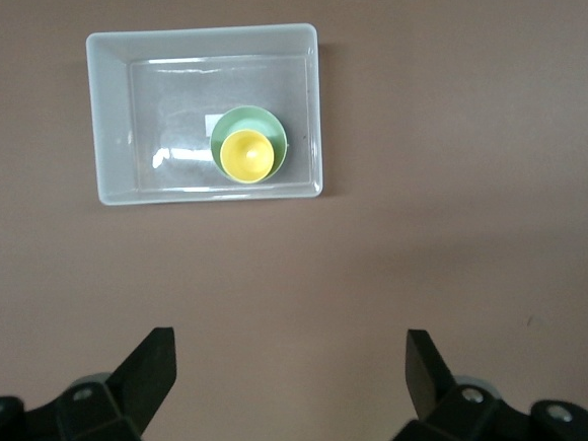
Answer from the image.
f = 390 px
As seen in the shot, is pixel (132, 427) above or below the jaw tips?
below
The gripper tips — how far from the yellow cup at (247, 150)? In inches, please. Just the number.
17.5
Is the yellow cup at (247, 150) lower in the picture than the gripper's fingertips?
no
